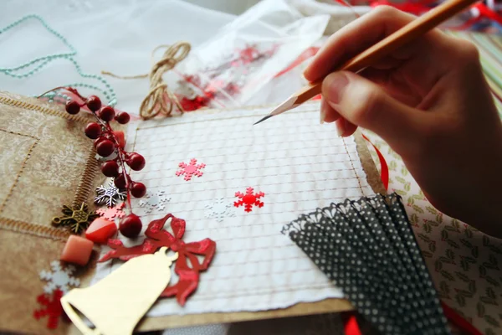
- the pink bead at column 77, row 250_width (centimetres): 1.4
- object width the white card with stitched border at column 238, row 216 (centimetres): 11.7
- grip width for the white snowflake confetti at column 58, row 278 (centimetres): 1.6
